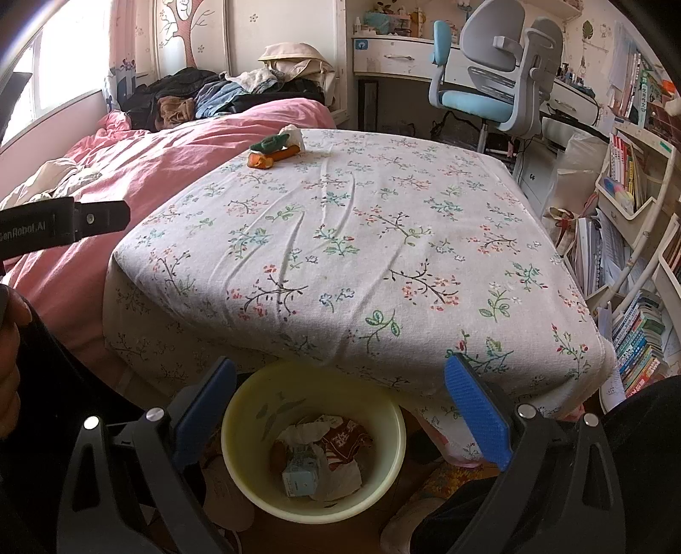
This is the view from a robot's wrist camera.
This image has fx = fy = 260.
In terms of depth, which comes first from the camera: the spot at pixel (451, 244) or the spot at pixel (251, 197)?
=> The spot at pixel (451, 244).
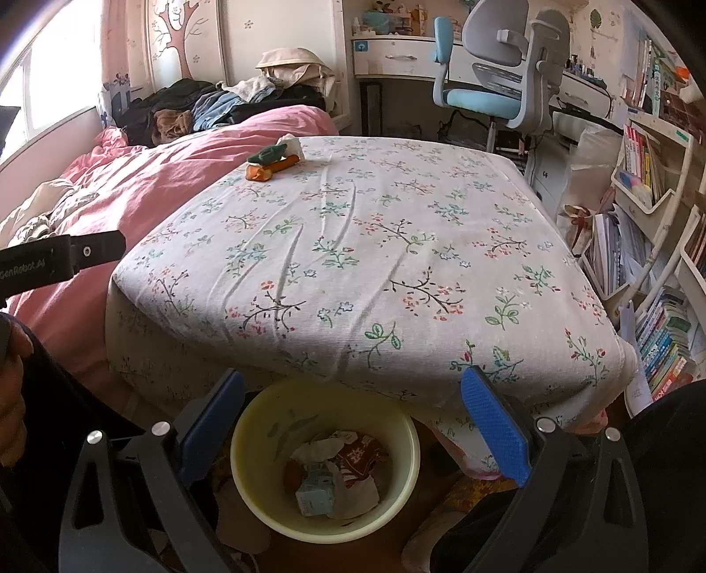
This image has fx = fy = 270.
In terms of depth, which comes first from the camera: the spot at pixel (283, 102) or the spot at pixel (361, 523)?
=> The spot at pixel (361, 523).
